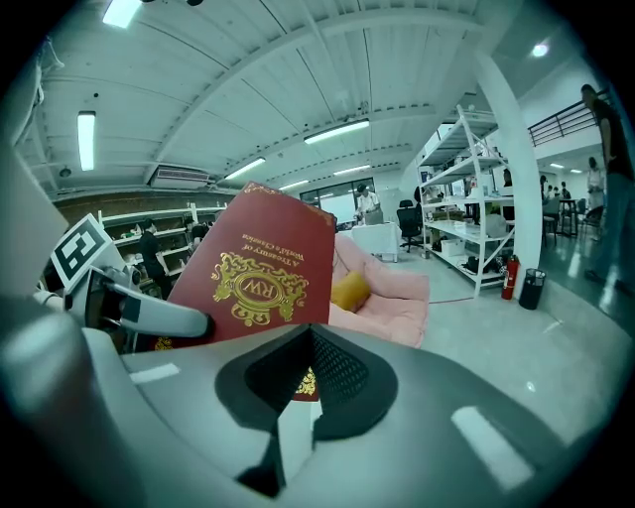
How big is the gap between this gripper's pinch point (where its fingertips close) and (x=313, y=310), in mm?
38

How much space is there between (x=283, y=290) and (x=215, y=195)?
16.525 ft

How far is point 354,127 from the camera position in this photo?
2057 mm

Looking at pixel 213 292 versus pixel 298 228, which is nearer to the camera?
pixel 213 292

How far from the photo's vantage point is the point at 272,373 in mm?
65

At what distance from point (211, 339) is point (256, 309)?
4.8 centimetres

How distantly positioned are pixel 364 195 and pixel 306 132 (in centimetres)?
176.5

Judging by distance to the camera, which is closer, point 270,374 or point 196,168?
point 270,374

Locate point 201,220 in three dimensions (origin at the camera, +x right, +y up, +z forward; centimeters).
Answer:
(-310.7, 80.0, 343.8)

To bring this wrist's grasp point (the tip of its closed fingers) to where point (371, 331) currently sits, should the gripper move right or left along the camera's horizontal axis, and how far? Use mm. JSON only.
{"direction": "right", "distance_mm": 188}

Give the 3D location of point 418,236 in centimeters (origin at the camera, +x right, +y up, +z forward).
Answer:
(254.4, 34.4, 334.3)

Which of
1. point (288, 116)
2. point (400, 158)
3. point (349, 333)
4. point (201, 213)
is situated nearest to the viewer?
point (349, 333)

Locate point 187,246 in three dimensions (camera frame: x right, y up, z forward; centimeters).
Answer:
(-303.5, 8.7, 286.3)

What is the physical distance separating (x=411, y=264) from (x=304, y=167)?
4110 millimetres

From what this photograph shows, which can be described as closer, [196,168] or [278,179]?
[196,168]

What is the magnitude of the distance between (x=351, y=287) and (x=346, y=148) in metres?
4.048

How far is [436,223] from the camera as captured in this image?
90.40 inches

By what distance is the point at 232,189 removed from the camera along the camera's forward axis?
421.3 cm

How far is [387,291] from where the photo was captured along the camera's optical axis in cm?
84.3

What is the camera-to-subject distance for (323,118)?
2.194 m

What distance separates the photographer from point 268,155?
2.947 m

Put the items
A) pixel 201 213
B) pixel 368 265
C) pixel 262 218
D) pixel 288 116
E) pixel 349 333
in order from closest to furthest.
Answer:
1. pixel 349 333
2. pixel 262 218
3. pixel 368 265
4. pixel 288 116
5. pixel 201 213

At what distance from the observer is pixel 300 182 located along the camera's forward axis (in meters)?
4.840

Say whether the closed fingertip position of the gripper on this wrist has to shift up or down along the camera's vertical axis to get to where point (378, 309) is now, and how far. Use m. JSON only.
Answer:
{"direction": "down", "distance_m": 0.292}

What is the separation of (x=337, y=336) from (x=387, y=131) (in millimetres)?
4175

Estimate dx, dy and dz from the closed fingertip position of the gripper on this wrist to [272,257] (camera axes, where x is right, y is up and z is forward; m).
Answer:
(-0.042, 0.045, 0.053)

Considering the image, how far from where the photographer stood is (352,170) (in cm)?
441.9
